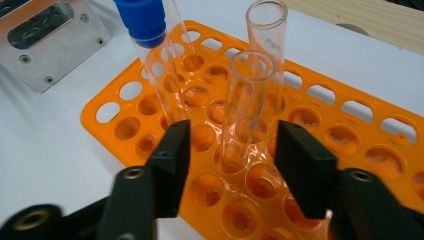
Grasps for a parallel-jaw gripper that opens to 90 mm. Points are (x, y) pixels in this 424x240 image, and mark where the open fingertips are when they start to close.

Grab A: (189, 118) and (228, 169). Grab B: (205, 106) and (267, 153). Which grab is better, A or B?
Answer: B

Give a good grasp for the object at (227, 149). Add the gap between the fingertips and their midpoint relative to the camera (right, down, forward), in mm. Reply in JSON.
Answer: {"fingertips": [[217, 101], [258, 145]], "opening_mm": 28, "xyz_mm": [11, 1, 94]}

